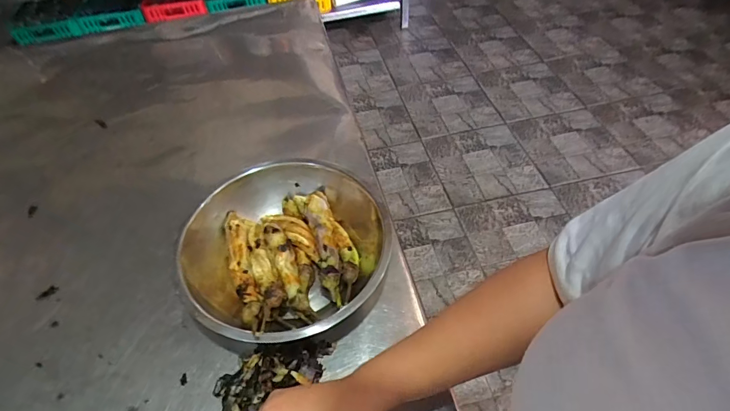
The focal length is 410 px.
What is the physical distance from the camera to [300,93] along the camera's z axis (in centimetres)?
115.2

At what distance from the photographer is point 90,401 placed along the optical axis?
439 millimetres

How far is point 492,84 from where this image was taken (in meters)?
2.20

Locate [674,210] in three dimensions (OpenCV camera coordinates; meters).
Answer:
(0.168, 0.003, 0.222)

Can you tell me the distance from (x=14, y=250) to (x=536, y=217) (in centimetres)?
155.9

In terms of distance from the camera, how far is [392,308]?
1.620ft

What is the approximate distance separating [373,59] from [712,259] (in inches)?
92.44

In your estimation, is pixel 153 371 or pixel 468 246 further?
pixel 468 246

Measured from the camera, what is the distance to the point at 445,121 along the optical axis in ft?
6.54

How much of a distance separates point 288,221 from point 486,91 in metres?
1.91

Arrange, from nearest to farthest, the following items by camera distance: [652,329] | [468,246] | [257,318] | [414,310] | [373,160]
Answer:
[652,329]
[257,318]
[414,310]
[468,246]
[373,160]

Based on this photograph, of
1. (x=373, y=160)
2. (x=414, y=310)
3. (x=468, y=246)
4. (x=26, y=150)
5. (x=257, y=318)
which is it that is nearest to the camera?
(x=257, y=318)

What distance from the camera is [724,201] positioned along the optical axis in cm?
18.3

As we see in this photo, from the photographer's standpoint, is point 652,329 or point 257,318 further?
point 257,318

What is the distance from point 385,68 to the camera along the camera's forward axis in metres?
2.34

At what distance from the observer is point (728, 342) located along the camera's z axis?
0.15 m

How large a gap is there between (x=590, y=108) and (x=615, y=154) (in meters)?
0.33

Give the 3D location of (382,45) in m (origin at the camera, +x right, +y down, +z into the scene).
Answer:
(0.107, -1.009, 2.576)

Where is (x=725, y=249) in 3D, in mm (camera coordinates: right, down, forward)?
(146, 18, 166)

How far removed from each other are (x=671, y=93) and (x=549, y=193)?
1.14m

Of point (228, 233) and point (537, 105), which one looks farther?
point (537, 105)

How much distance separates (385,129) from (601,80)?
4.149 ft

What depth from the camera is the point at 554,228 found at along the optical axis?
159.3 centimetres
